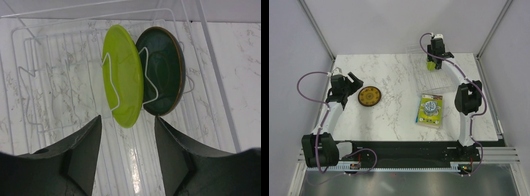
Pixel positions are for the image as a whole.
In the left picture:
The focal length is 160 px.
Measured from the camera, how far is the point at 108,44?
24.4cm

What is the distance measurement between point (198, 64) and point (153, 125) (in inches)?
6.50

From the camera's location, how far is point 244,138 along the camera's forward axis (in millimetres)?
335

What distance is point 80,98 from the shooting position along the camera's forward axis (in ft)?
1.014

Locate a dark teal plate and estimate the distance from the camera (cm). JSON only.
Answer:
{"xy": [163, 73], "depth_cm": 23.0}

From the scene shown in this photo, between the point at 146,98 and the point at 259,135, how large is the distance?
27.3 cm

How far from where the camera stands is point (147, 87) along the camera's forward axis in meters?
0.260

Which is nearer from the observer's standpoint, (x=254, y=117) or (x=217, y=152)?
(x=217, y=152)

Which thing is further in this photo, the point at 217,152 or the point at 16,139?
the point at 16,139

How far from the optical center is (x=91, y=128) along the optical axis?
11.3 cm

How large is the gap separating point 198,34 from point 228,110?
208 millimetres

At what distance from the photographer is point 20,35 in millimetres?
311

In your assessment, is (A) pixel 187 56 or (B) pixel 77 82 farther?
(A) pixel 187 56

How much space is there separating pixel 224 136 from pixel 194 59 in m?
0.174

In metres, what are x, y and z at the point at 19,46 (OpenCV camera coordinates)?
(-0.216, -0.102, 0.308)

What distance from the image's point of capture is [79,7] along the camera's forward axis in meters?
0.294

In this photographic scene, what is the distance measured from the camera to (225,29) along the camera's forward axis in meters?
0.361

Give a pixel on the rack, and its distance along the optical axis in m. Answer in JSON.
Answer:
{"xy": [53, 82], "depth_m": 0.307}

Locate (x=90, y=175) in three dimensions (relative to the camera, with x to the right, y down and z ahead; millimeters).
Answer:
(-27, 52, 107)

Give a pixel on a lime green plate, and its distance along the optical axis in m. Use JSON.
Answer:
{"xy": [122, 78], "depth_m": 0.217}
